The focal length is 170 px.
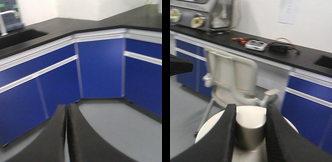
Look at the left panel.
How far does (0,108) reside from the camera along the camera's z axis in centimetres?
115.2

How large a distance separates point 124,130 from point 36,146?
144.6cm

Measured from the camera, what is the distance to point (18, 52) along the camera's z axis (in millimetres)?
1065

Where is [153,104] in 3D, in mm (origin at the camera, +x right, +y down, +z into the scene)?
(568, 185, 1402)

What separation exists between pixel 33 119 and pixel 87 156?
1.39 m

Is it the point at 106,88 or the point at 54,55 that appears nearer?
the point at 54,55

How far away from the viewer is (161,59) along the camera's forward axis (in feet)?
3.77

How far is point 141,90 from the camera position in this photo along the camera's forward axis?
56.06 inches

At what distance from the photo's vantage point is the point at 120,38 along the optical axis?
1.29 m

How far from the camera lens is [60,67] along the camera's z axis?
4.354ft

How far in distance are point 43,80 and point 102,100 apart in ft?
2.15

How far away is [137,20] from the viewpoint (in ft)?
4.31

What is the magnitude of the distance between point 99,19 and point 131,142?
40.91 inches

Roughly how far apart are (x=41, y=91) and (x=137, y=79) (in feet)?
2.54

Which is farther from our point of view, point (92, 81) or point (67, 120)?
point (92, 81)

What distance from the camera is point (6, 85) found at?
1.11m

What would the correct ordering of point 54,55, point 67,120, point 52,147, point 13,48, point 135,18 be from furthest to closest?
point 135,18
point 54,55
point 13,48
point 67,120
point 52,147

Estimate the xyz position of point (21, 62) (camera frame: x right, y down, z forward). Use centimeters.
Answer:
(-40.7, -12.2, 110.3)

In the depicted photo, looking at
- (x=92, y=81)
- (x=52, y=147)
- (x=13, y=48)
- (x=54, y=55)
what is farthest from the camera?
(x=92, y=81)

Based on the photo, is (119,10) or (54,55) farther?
(119,10)

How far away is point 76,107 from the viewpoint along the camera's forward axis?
111 mm

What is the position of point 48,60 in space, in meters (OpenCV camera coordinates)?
(-0.246, -0.153, 1.228)

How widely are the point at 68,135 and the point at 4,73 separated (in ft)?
3.58
